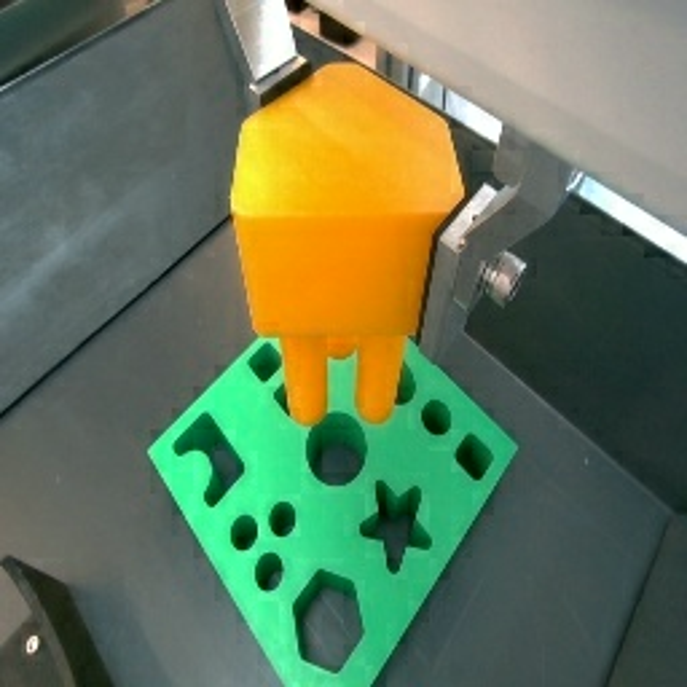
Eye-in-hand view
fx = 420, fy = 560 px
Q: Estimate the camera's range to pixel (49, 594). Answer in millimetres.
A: 327 millimetres
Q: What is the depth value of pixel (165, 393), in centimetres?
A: 44.8 centimetres
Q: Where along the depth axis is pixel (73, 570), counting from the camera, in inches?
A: 14.6 inches
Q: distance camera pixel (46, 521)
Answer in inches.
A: 15.4 inches
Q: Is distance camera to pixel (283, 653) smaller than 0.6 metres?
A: Yes
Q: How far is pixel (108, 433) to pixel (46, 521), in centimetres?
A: 7.8 centimetres
